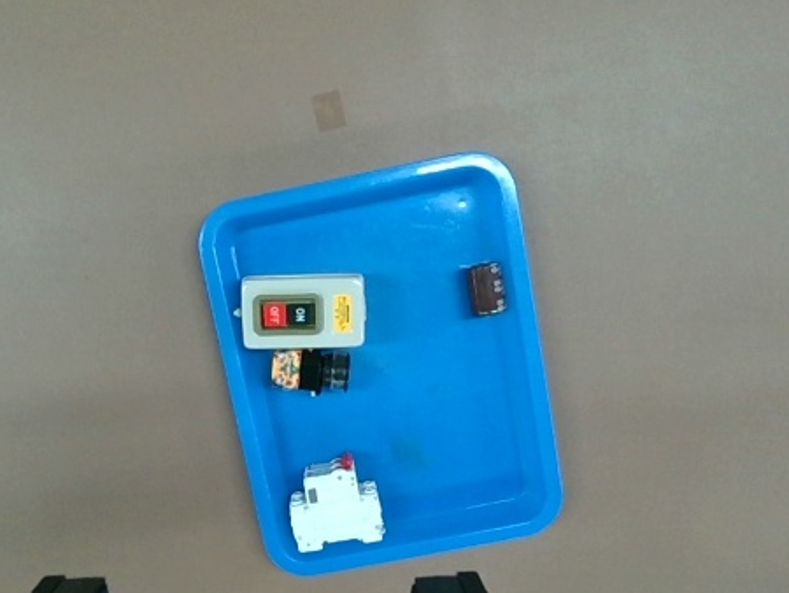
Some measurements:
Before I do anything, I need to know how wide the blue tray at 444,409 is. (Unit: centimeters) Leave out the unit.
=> 26.0
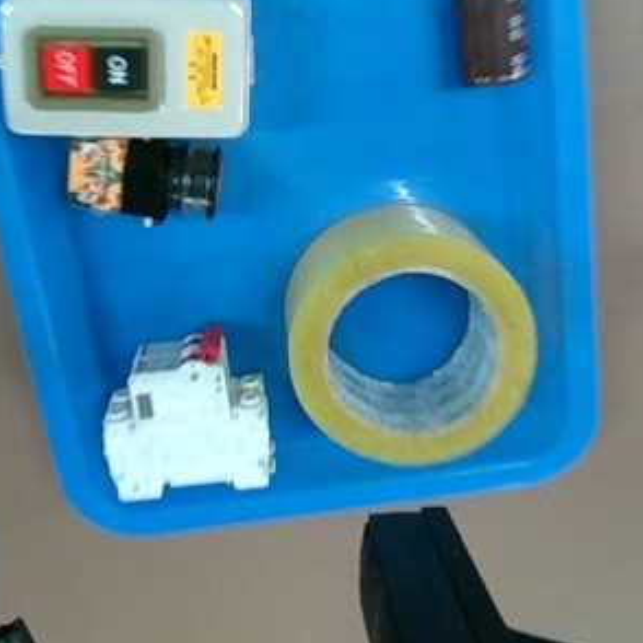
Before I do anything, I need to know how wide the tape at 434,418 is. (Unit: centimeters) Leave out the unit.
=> 10.8
